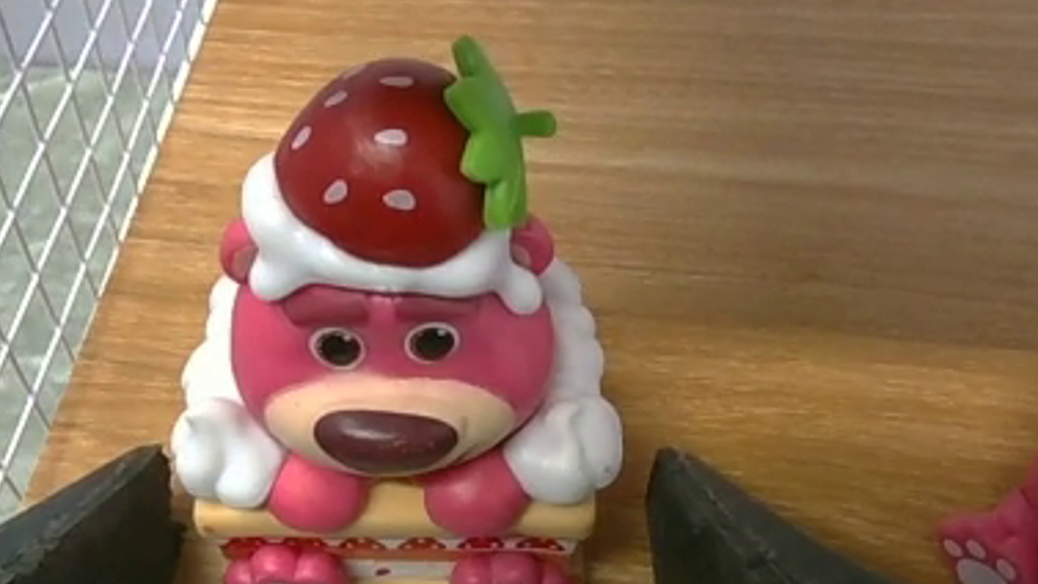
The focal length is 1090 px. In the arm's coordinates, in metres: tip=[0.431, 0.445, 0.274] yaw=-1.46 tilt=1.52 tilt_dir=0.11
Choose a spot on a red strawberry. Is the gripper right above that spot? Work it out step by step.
Red strawberry: pixel (373, 177)
Going straight down, the gripper lands at: (406, 478)
Offset right in the picture ≈ 0.001 m
Offset up in the picture ≈ -0.004 m
Picture right, in the arm's axes = (cos(yaw), sin(yaw)) = (cos(-1.46), sin(-1.46)) = (0.111, -0.994)
Picture up, in the arm's axes = (-sin(yaw), cos(yaw)) = (0.994, 0.111)
Move = offset right × picture right + offset up × picture up = 0.001 × (0.111, -0.994) + (-0.004) × (0.994, 0.111) = (-0.004, -0.001) m
Goal = tip + move = (0.431, 0.445) + (-0.004, -0.001) = (0.427, 0.444) m
Length of the move = √((-0.004)² + (-0.001)²) = 0.004 m
Lined up (within 0.02 m)? 0.004 < 0.02, so yes
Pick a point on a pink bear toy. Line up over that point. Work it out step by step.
Pink bear toy: pixel (403, 329)
Going straight down, the gripper lands at: (406, 478)
Offset right in the picture ≈ 0.002 m
Offset up in the picture ≈ -0.008 m (measured in the arm's xy plane; from this camera angle, the point appears above the landing spot)
Picture right, in the arm's axes = (cos(yaw), sin(yaw)) = (cos(-1.46), sin(-1.46)) = (0.111, -0.994)
Picture up, in the arm's axes = (-sin(yaw), cos(yaw)) = (0.994, 0.111)
Move = offset right × picture right + offset up × picture up = 0.002 × (0.111, -0.994) + (-0.008) × (0.994, 0.111) = (-0.008, -0.003) m
Goal = tip + move = (0.431, 0.445) + (-0.008, -0.003) = (0.423, 0.442) m
Length of the move = √((-0.008)² + (-0.003)²) = 0.009 m
Lined up before moving (within 0.02 m)? 0.009 < 0.02, so yes
